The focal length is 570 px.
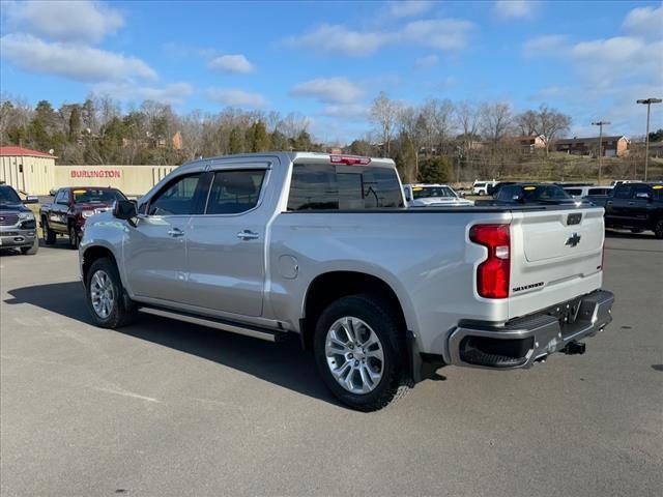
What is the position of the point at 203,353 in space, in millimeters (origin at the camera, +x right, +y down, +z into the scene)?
(-1331, 1094, 5938)

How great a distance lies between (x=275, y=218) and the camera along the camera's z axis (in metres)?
4.90

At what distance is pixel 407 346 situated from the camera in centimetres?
405

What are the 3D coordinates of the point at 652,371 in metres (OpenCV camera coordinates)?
(2.91, 1.11, 5.18)

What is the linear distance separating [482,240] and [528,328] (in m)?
0.64

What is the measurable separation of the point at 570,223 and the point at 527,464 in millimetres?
1750

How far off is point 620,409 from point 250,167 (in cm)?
367

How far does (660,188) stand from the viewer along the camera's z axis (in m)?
18.6

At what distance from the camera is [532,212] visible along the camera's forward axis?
12.5 feet

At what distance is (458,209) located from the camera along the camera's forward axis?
12.6 feet

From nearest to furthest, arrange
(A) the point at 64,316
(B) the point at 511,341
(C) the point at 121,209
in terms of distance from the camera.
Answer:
(B) the point at 511,341
(C) the point at 121,209
(A) the point at 64,316

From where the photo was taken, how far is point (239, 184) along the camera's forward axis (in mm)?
5367

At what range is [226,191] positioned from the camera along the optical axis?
18.0 ft

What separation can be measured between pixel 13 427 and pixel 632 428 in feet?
14.6

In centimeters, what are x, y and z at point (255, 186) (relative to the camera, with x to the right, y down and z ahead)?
(-70, -56, 521)

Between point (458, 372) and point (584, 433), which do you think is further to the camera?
point (458, 372)

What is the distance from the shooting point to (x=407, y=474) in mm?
3410

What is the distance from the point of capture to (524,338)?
11.8 feet

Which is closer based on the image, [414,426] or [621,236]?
[414,426]

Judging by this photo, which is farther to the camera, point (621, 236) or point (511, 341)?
point (621, 236)

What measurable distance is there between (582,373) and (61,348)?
5.30 meters

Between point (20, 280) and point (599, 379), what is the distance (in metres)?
10.1

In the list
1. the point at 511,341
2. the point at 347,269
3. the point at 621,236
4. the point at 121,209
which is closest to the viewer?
the point at 511,341
